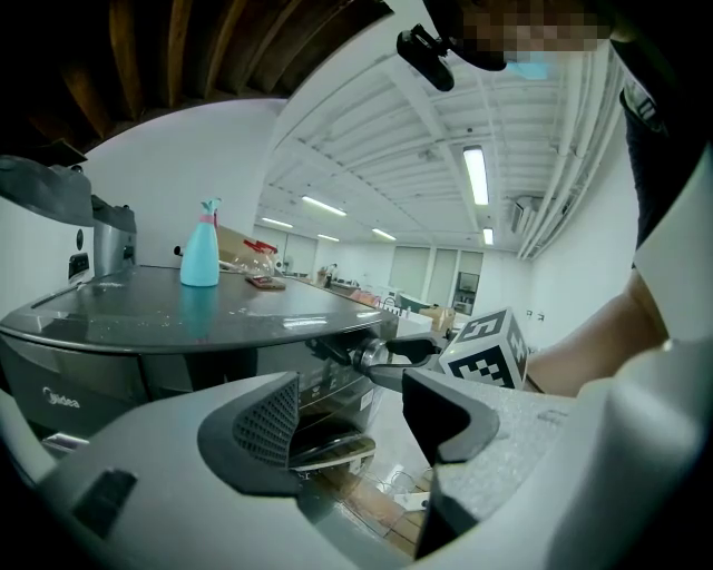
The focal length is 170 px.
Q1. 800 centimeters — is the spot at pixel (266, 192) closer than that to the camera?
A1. yes

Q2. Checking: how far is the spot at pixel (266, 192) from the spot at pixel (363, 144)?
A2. 322 centimeters

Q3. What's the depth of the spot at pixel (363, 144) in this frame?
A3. 190 centimeters

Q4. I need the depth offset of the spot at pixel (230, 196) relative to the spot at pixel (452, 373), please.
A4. 106 centimeters

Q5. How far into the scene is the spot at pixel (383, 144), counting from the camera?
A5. 182 centimeters

